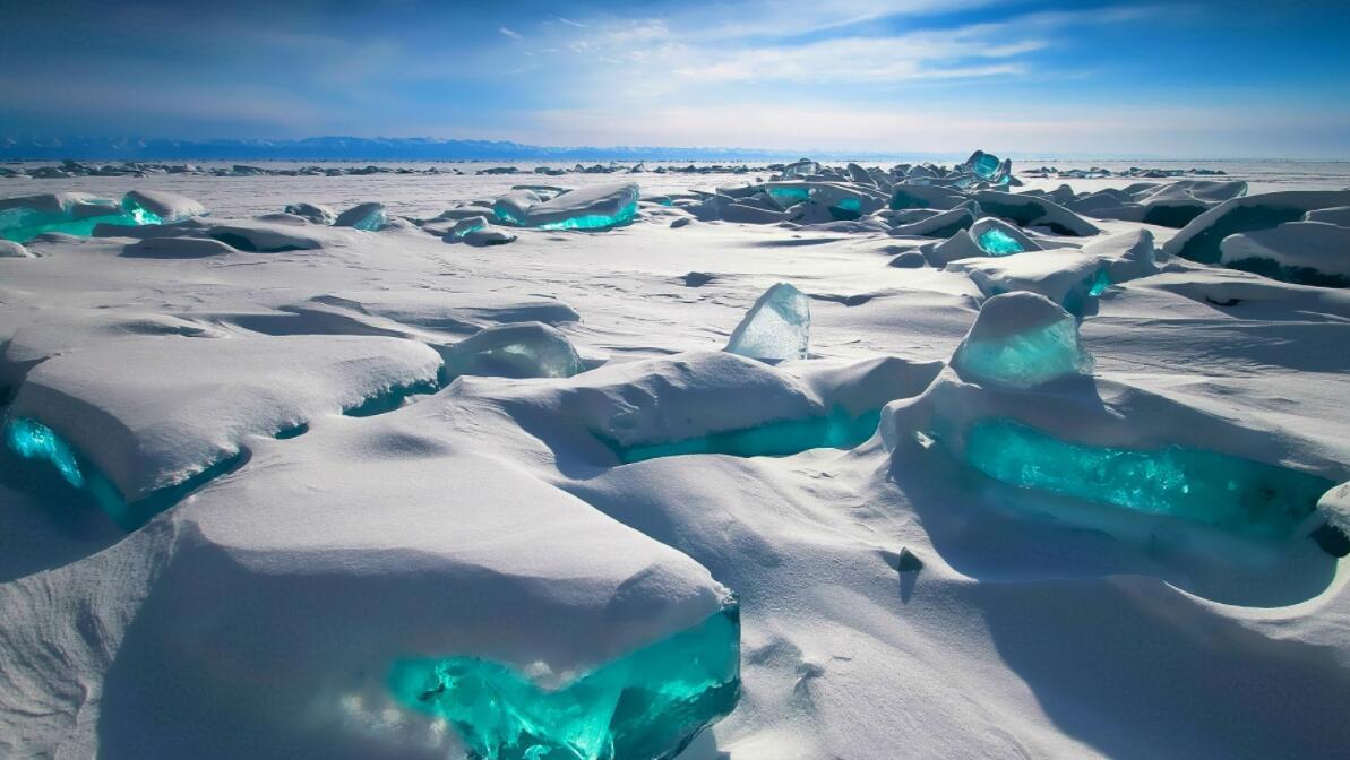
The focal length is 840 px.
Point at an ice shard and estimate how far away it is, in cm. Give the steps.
Location: (1149, 478)
Opposite edges: (965, 446), (1314, 508)
Size in the image = sqrt((1314 - 965)^2 + (508 - 446)^2) = 354 px
Actual size: about 79.3 cm
Depth = focal length * actual size / size in the image = 840 * 79.3 / 354 = 188.2 cm
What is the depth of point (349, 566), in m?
1.34
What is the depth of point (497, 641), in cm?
124.9
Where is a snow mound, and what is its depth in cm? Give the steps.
Location: (189, 397)
Opposite edges: (15, 417), (440, 364)
Size in the image = sqrt((440 - 15)^2 + (417 - 364)^2) = 428 px
Actual size: about 100.9 cm
Depth = focal length * actual size / size in the image = 840 * 100.9 / 428 = 198.0 cm
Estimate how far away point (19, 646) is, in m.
1.40
